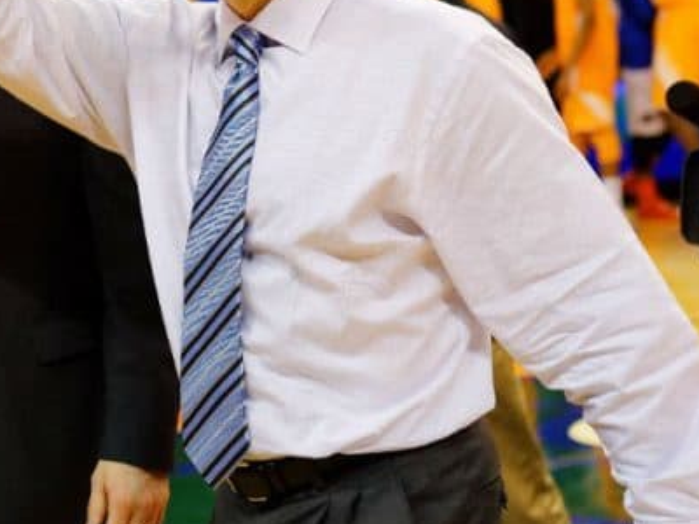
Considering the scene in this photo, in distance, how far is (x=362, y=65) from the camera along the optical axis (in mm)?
2214

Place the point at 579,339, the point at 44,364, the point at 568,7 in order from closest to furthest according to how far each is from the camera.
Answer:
the point at 579,339
the point at 44,364
the point at 568,7

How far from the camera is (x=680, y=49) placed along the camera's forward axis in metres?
11.7

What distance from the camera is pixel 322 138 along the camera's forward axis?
2199mm

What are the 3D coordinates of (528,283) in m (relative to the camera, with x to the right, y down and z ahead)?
(0.20, 0.02, 2.19)

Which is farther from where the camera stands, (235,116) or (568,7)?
(568,7)

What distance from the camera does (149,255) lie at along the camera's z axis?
2.61m

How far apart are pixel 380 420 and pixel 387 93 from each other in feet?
1.21

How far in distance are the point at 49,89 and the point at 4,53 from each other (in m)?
0.10

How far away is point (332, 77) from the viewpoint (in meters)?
2.22

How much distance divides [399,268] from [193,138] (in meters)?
0.32

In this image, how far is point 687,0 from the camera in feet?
38.3

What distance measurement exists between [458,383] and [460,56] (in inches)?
15.0

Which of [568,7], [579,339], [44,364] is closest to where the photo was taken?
[579,339]

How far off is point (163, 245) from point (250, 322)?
0.57 ft

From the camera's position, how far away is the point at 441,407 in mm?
2233

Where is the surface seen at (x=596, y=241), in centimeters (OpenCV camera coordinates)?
(27, -2, 219)

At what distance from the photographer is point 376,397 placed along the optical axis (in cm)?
219

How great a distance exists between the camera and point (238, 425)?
2215 millimetres

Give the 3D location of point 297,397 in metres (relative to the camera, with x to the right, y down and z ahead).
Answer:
(-0.06, 0.15, 2.21)

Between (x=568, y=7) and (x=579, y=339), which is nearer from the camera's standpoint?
(x=579, y=339)

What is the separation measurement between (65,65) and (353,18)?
41 cm

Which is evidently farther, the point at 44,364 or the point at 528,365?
the point at 44,364
